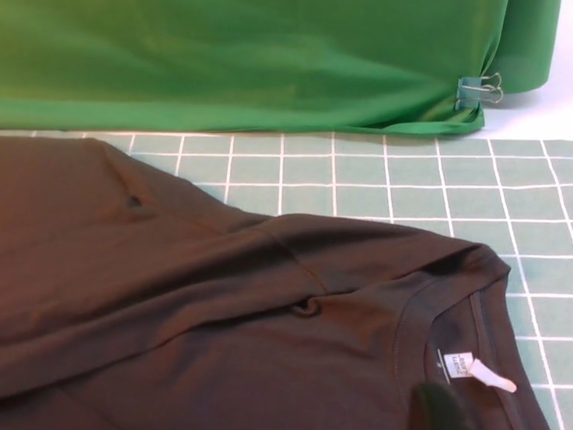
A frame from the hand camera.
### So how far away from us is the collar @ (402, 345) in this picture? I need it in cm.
roughly 51.1 centimeters

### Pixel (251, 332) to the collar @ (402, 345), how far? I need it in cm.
roughly 11.2 centimeters

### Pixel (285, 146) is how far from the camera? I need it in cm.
roughly 67.6 centimeters

